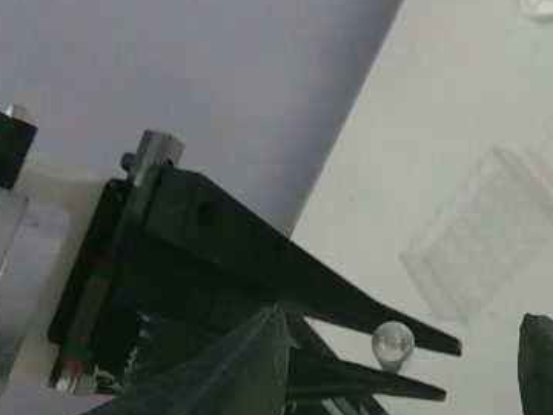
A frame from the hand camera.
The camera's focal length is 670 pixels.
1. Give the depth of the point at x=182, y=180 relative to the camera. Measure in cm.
The depth is 20.2 cm.
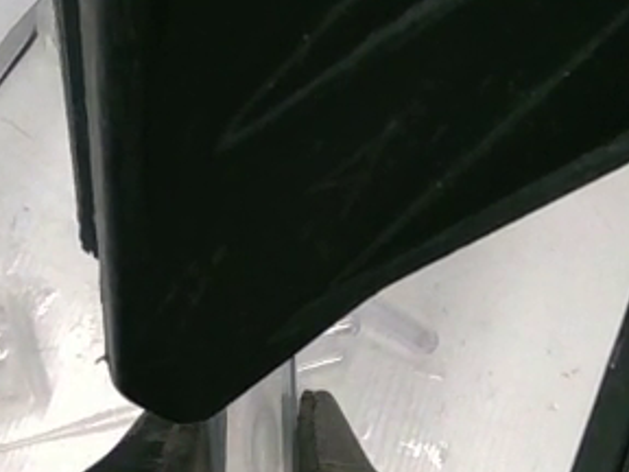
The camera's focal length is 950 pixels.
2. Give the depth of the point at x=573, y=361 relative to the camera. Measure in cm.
The depth is 43.6 cm.
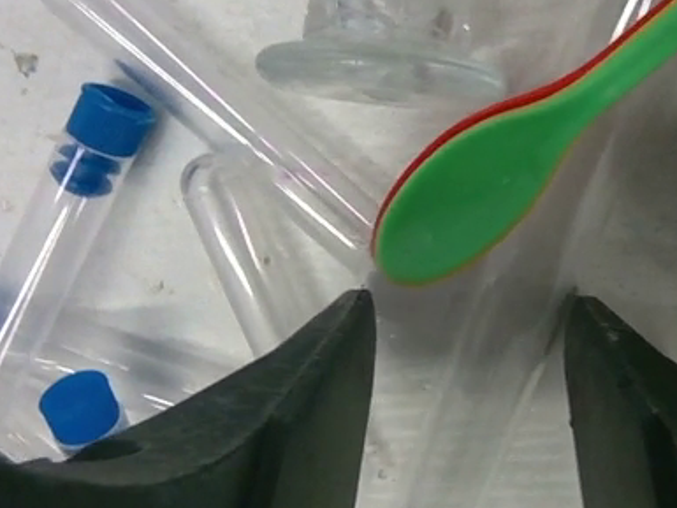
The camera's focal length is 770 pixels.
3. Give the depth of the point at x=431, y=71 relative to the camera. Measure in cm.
The depth is 13.2 cm.
